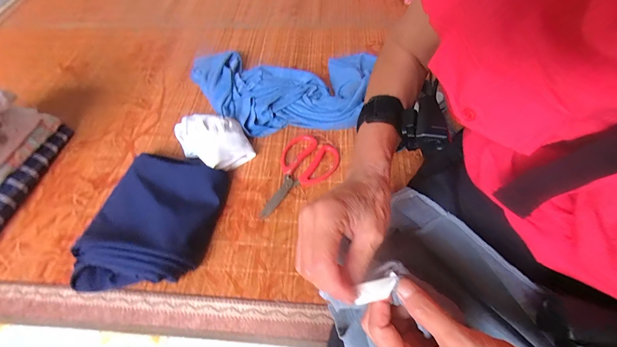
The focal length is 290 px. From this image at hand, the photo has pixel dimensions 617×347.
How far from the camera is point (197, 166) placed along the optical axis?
0.51 meters

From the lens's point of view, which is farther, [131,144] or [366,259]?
[131,144]

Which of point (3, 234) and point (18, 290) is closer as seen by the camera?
point (18, 290)

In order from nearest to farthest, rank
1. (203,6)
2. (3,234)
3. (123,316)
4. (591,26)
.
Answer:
(591,26), (123,316), (3,234), (203,6)

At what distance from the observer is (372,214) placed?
0.785 feet

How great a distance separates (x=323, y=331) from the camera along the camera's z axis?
15.95 inches

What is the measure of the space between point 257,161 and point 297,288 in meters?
0.24

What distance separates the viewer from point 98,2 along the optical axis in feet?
3.28

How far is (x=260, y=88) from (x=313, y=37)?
266 mm

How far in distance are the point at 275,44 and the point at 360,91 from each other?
326 mm

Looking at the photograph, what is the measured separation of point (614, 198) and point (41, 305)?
654 millimetres

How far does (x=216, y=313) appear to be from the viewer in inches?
16.24

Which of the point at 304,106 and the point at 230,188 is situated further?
the point at 304,106

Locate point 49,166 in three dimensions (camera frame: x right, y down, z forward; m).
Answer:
(-0.495, -0.013, 0.563)

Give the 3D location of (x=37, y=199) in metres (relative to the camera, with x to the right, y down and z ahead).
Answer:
(-0.482, 0.046, 0.524)

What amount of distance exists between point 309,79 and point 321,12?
0.33 meters

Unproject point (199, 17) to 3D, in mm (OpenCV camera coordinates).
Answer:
(-312, -447, 844)

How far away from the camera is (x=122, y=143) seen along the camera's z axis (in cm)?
60.1

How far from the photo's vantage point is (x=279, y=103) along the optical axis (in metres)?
0.60

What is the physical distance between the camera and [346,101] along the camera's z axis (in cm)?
56.9

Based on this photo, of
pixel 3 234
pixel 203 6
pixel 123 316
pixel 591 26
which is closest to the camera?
pixel 591 26

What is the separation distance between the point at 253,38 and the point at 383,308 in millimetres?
756

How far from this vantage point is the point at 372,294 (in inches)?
8.77
